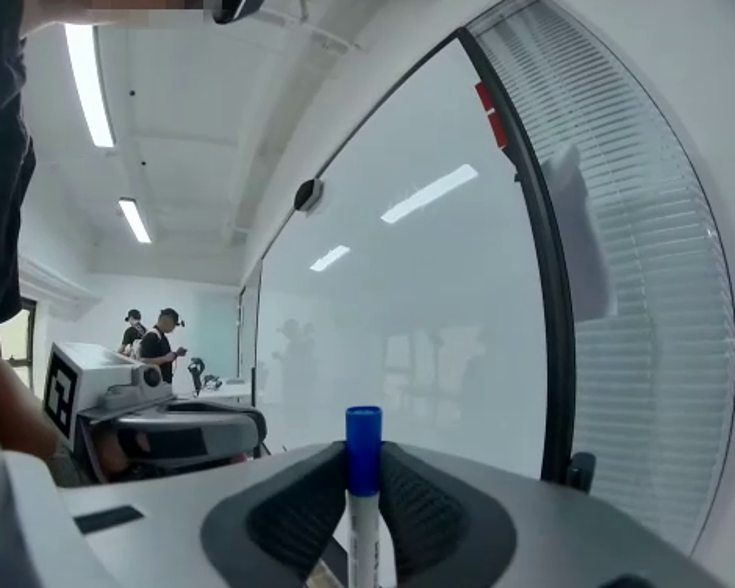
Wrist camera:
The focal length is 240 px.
Q1. I want to know how far the whiteboard marker near (363, 529) is from the camera.
A1. 89 mm

Q2. Give the depth of the spot at (321, 321) relative to the camera.
A2. 509 mm

Q3. please estimate depth for the pale board near (408, 274)
A3. 309 mm

Q4. Say how far the whiteboard marker near (363, 529) is from the spot at (272, 347).
A4. 807 mm

